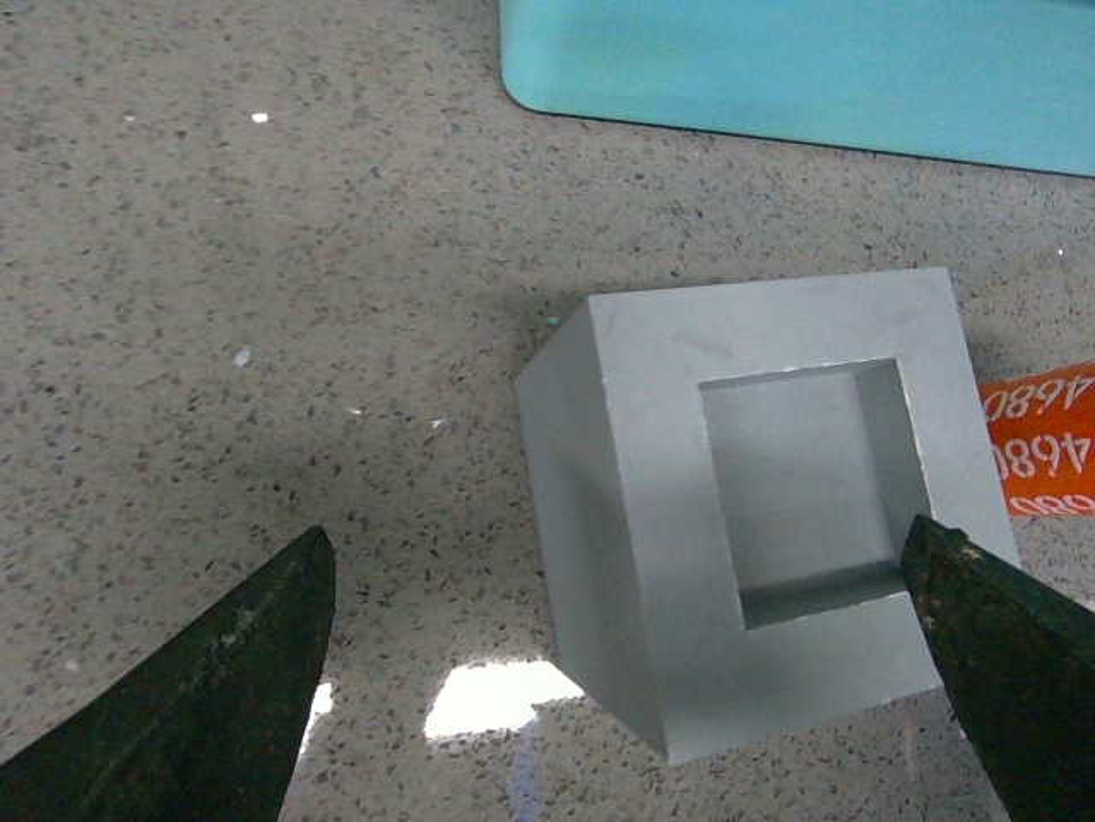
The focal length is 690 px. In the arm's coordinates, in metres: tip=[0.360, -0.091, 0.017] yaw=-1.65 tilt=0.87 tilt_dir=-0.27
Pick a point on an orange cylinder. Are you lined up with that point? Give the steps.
Orange cylinder: at (1039, 415)
Where the gripper would land, going straight down: (492, 594)
Error right in the picture ~ 0.150 m
Error up in the picture ~ 0.053 m
Picture right, in the arm's axes = (cos(yaw), sin(yaw)) = (cos(-1.65), sin(-1.65)) = (-0.079, -0.997)
Picture up, in the arm's axes = (-sin(yaw), cos(yaw)) = (0.997, -0.079)
Move = error right * picture right + error up * picture up = 0.150 * (-0.079, -0.997) + 0.053 * (0.997, -0.079) = (0.041, -0.154) m
New position = tip + move = (0.360, -0.091) + (0.041, -0.154) = (0.401, -0.245) m
Distance to move = sqrt(0.041**2 + (-0.154)**2) = 0.159 m
Lined up (within 0.02 m)? 0.159 >= 0.02, so no
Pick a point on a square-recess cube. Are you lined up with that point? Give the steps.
Square-recess cube: at (739, 446)
Where the gripper would land, going straight down: (492, 594)
Error right in the picture ~ 0.043 m
Error up in the picture ~ 0.029 m
Picture right, in the arm's axes = (cos(yaw), sin(yaw)) = (cos(-1.65), sin(-1.65)) = (-0.079, -0.997)
Picture up, in the arm's axes = (-sin(yaw), cos(yaw)) = (0.997, -0.079)
Move = error right * picture right + error up * picture up = 0.043 * (-0.079, -0.997) + 0.029 * (0.997, -0.079) = (0.026, -0.045) m
New position = tip + move = (0.360, -0.091) + (0.026, -0.045) = (0.386, -0.136) m
Distance to move = sqrt(0.026**2 + (-0.045)**2) = 0.052 m
Lined up (within 0.02 m)? 0.052 >= 0.02, so no
